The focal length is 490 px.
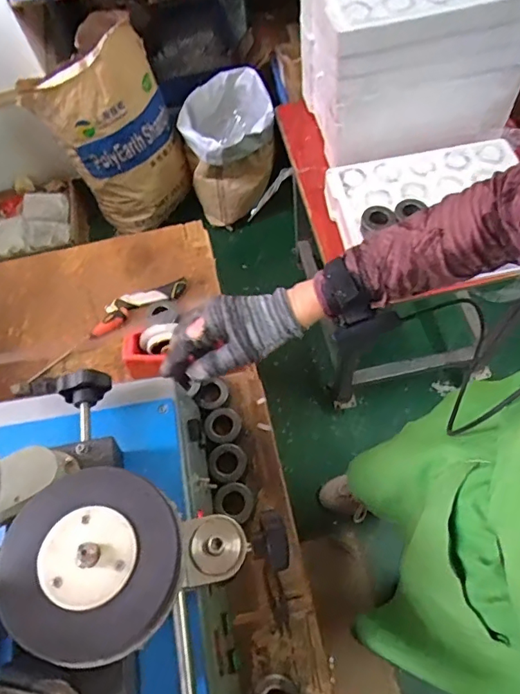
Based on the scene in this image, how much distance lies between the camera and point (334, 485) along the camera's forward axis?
4.477 feet

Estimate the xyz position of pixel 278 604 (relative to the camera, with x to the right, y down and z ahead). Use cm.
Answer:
(2.7, 36.7, 73.5)

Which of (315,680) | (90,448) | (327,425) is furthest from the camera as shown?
(327,425)

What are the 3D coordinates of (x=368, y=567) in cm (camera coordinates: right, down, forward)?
(27.7, 55.7, 128.9)

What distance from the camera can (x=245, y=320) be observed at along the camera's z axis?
467mm

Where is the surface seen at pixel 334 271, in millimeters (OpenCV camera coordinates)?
(70, -70, 453)

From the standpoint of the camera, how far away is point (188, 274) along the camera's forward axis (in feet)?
3.301

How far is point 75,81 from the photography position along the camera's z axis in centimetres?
134.2

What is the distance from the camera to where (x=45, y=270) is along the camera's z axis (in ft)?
3.351

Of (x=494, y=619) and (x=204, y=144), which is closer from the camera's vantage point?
(x=494, y=619)

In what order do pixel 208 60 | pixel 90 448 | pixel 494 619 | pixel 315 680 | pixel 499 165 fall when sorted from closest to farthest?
pixel 494 619 → pixel 90 448 → pixel 315 680 → pixel 499 165 → pixel 208 60

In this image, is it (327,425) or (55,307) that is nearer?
(55,307)

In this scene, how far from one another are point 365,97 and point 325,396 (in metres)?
0.879

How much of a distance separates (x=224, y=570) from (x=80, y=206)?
1.629 m

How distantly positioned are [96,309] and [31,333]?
0.429ft

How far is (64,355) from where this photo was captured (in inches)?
37.33

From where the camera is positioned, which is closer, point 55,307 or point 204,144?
point 55,307

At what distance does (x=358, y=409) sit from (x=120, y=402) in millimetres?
954

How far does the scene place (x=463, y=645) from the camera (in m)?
0.521

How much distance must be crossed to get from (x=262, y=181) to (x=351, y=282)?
1.391 metres

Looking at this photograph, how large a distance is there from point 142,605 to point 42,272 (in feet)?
2.633

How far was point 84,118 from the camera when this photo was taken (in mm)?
1424

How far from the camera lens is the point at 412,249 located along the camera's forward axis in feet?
1.409
